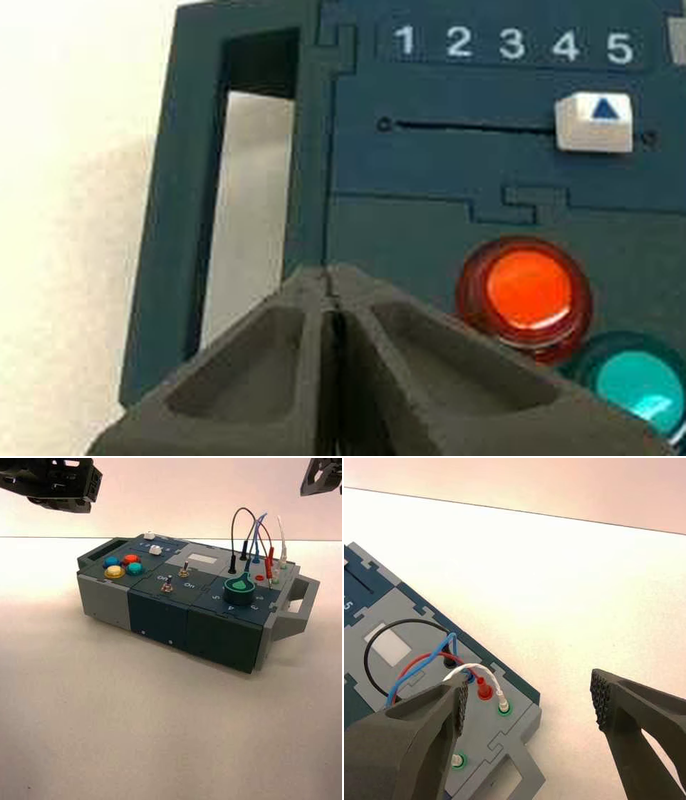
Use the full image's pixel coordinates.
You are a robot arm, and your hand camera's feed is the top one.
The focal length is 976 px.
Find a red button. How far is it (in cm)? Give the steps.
Pixel: (523, 293)
Endpoints: (468, 261), (589, 325)
Apparent span = √((589 - 468)² + (325 - 261)²) = 137 px
Real span ≈ 3.2 cm
Distance = focal length × real span / apparent span = 976 × 3.2 / 137 = 22.8 cm
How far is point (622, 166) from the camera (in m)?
0.256
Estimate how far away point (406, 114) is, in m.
0.265
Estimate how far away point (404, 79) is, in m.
0.271
